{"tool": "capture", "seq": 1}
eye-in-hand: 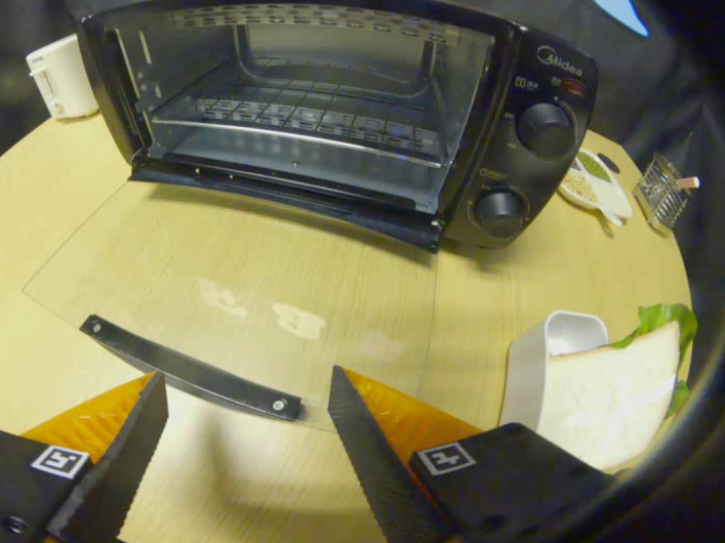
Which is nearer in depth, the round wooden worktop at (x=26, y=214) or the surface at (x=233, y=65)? The round wooden worktop at (x=26, y=214).
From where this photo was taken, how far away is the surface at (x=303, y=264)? Approx. 0.242 meters.
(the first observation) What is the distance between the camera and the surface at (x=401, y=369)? Approx. 0.214 meters.
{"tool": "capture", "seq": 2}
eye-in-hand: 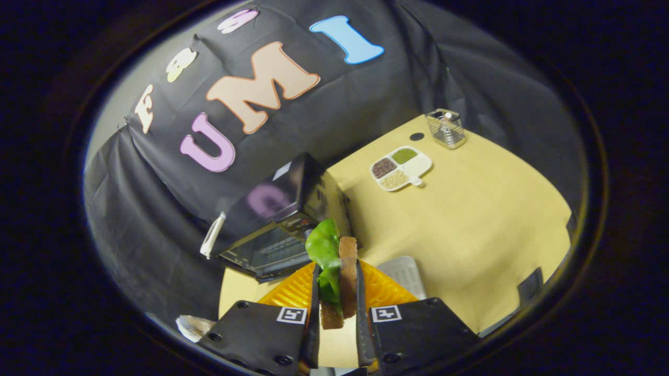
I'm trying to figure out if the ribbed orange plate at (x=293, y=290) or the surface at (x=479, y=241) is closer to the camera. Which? The ribbed orange plate at (x=293, y=290).
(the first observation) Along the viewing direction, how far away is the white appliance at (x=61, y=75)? Approx. 0.241 meters.
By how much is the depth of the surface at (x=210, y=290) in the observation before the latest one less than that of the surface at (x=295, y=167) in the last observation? 0.123 meters.
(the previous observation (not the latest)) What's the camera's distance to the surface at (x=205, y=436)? Approx. 0.169 meters.
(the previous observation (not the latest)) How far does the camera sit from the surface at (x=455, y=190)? Approx. 0.205 meters.
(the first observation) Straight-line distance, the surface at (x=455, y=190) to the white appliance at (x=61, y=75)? Approx. 0.523 meters.
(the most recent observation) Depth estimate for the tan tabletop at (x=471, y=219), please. Approx. 0.250 meters.
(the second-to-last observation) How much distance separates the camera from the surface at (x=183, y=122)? Approx. 0.218 meters.
